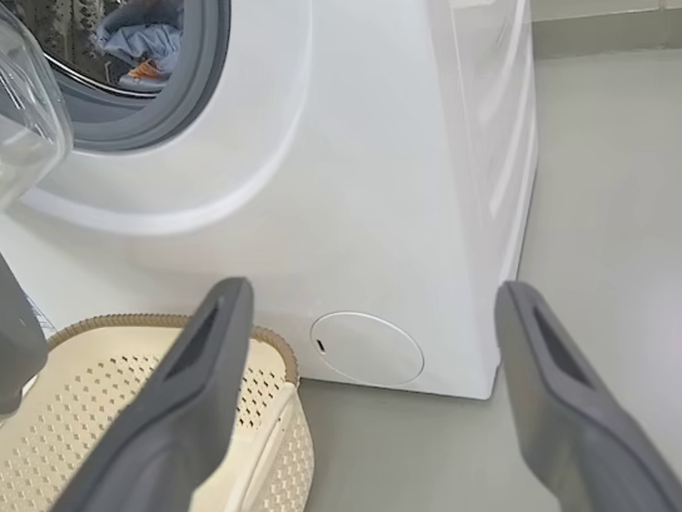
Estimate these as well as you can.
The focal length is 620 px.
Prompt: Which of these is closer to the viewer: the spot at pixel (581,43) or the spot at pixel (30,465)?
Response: spot at pixel (30,465)

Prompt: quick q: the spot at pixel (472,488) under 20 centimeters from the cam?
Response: no

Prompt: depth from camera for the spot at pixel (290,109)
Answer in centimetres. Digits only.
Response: 40.1

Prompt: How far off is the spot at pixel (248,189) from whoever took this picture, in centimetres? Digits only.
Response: 46.4

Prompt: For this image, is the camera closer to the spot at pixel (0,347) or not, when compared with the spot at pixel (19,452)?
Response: yes

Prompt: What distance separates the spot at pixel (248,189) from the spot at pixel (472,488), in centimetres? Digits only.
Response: 29.9

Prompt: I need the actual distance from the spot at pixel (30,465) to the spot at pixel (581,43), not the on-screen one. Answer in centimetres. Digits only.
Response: 96.9

